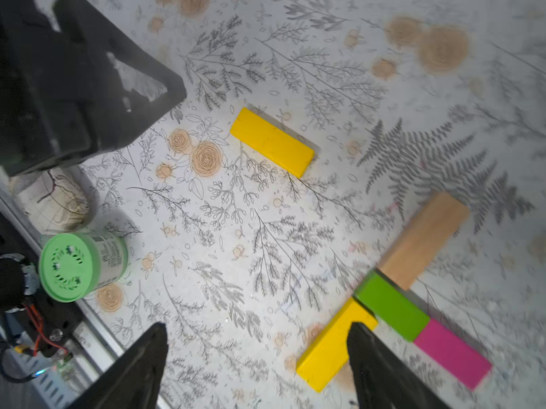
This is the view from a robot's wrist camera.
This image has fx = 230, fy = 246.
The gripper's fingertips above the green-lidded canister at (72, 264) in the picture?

No.

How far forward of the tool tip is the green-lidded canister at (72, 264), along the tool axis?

About 13 centimetres.

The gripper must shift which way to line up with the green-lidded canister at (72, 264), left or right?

Left.

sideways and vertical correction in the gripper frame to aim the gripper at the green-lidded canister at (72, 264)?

Left by 20 centimetres, then down by 7 centimetres.

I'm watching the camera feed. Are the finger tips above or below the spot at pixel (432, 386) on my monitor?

Above.

